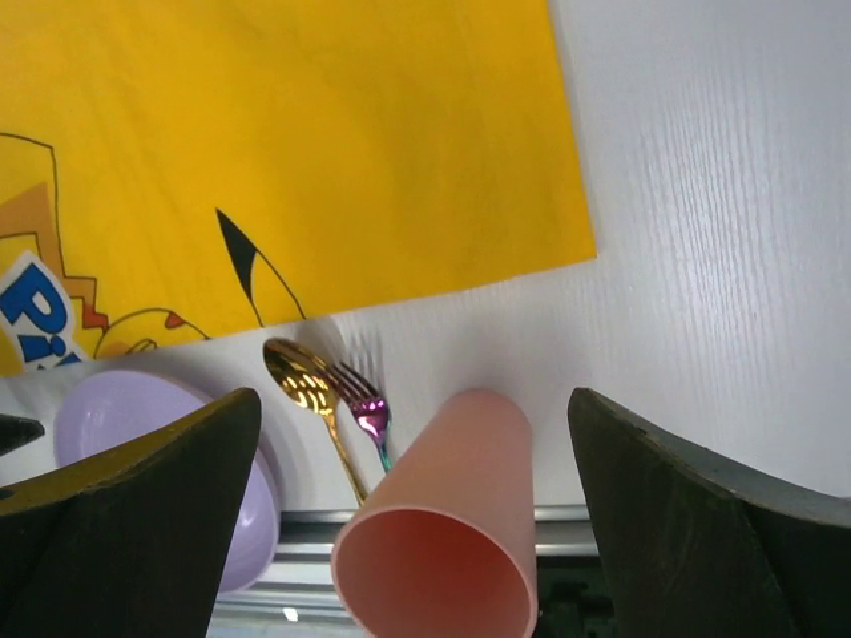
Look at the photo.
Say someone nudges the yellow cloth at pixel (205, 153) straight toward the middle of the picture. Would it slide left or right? right
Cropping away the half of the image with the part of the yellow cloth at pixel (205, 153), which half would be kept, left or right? right
